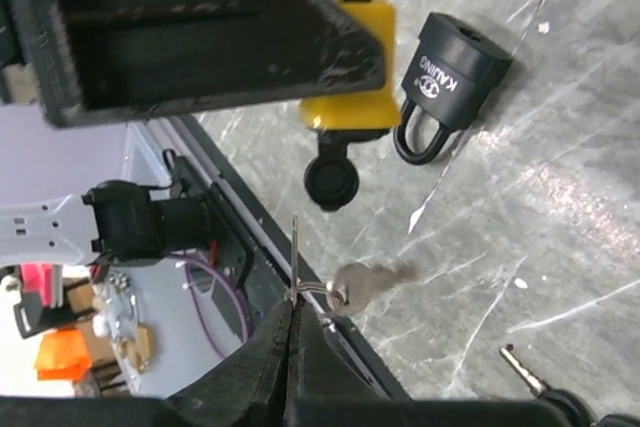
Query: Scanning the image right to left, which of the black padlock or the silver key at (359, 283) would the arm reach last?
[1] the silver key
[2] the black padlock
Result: 1
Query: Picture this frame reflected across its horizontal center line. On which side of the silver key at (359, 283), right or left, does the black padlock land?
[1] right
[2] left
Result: 1
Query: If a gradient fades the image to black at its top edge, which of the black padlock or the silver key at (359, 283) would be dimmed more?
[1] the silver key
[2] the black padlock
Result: 2
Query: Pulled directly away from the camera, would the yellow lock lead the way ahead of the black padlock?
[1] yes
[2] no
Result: 2
